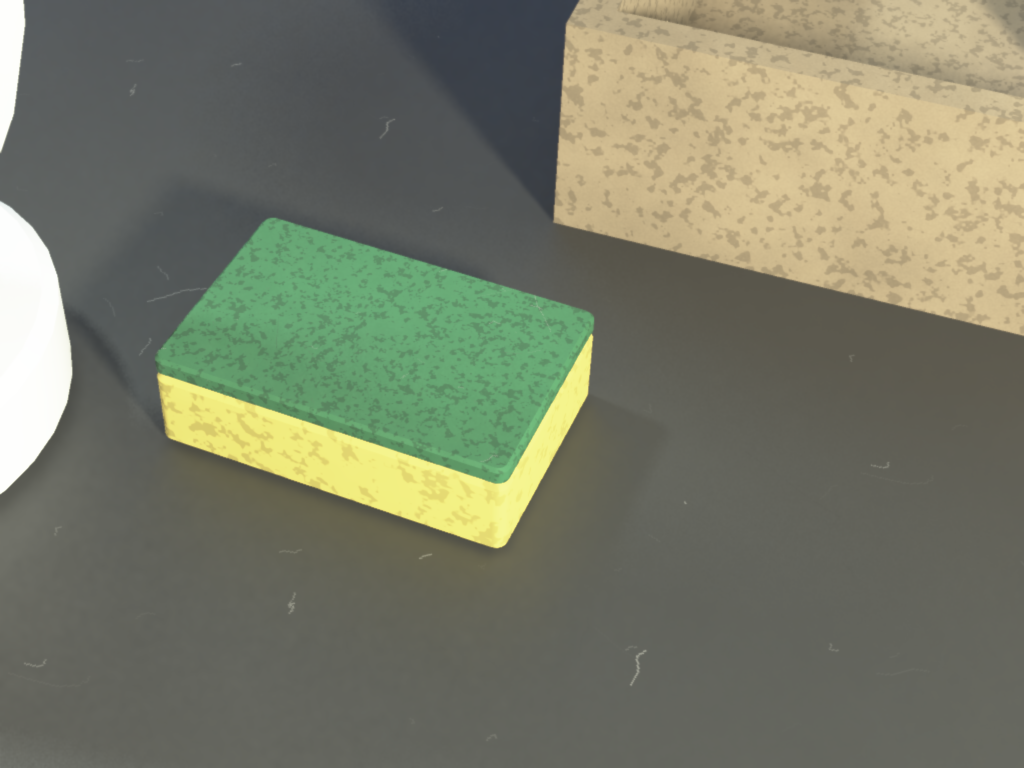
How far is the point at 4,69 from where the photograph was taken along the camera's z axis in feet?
1.495

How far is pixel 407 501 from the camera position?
47.9 cm

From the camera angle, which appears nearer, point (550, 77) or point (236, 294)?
point (236, 294)

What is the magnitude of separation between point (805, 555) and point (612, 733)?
0.079 meters

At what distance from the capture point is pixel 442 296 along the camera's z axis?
503 millimetres

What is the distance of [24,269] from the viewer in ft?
1.642

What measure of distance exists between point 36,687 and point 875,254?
27.4cm

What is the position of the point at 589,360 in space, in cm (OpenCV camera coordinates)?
(2.2, -0.7, 50.9)

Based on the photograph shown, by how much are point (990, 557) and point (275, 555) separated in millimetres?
191

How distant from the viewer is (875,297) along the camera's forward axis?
55.6 centimetres

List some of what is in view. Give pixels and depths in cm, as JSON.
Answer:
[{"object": "sponge", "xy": [378, 379], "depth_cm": 47.9}]

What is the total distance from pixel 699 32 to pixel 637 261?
7.8 centimetres

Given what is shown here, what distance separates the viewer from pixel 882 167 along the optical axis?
0.523 m

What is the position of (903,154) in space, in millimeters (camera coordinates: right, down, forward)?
(113, -66, 518)

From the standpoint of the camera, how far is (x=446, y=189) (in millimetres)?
588

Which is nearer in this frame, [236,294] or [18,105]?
[236,294]

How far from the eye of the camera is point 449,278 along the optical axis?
1.668ft

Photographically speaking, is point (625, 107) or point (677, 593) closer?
point (677, 593)
